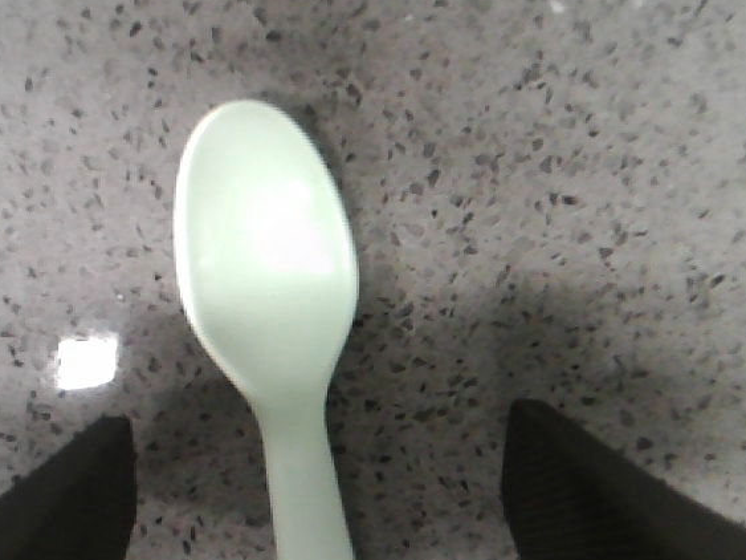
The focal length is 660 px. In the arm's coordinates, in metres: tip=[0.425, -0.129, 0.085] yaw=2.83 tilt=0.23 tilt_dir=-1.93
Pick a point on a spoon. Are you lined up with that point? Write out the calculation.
Spoon: pixel (265, 251)
Where the gripper would land: (318, 450)
Offset right in the image ≈ -0.010 m
Offset up in the image ≈ 0.037 m
Image right, in the arm's axes = (cos(yaw), sin(yaw)) = (cos(2.83), sin(2.83)) = (-0.952, 0.307)
Image up, in the arm's axes = (-sin(yaw), cos(yaw)) = (-0.307, -0.952)
Move = offset right × image right + offset up × image up = -0.010 × (-0.952, 0.307) + 0.037 × (-0.307, -0.952) = (-0.002, -0.038) m
Target = tip + move = (0.425, -0.129) + (-0.002, -0.038) = (0.423, -0.167) m
Distance to move = √((-0.002)² + (-0.038)²) = 0.038 m
Lined up (within 0.02 m)? 0.038 ≥ 0.02, so no
